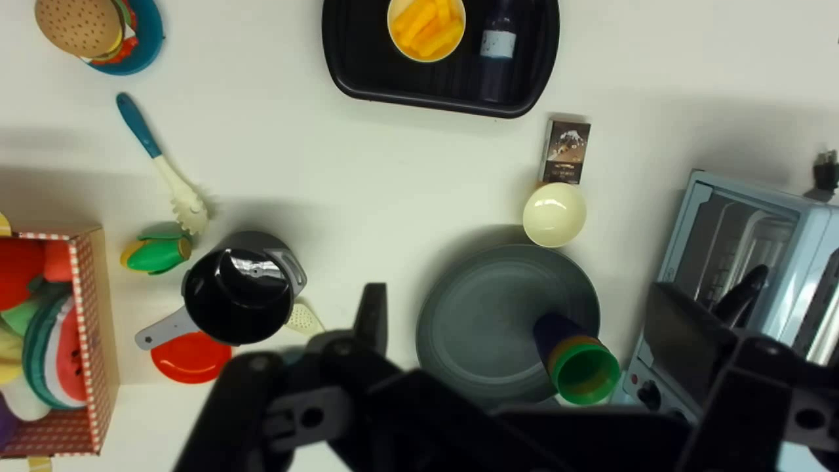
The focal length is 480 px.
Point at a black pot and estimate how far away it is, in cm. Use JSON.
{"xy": [240, 295], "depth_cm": 59.9}
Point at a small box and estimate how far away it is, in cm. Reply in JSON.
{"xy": [565, 151], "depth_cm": 58.7}
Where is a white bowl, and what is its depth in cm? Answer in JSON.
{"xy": [426, 29], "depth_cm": 51.2}
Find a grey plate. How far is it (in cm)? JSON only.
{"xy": [484, 315], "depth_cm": 65.5}
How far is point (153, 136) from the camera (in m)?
0.539
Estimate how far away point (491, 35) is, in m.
0.522
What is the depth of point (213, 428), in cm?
8.9
